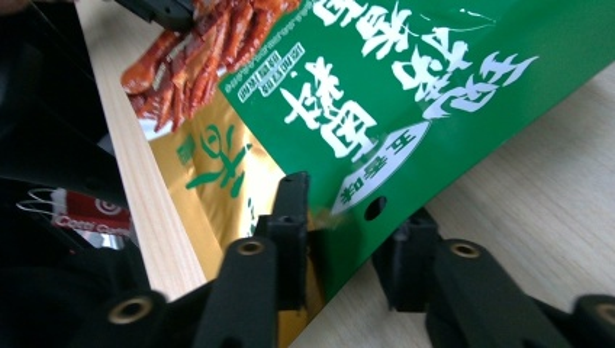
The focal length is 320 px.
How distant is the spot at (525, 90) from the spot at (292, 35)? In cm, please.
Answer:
10.2 centimetres
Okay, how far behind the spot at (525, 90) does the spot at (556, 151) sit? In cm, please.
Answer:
2.0 centimetres
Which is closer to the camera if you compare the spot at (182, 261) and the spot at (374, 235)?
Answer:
The spot at (374, 235)
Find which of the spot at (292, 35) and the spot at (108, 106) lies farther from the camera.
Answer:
The spot at (108, 106)
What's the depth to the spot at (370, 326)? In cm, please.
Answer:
10.7 centimetres
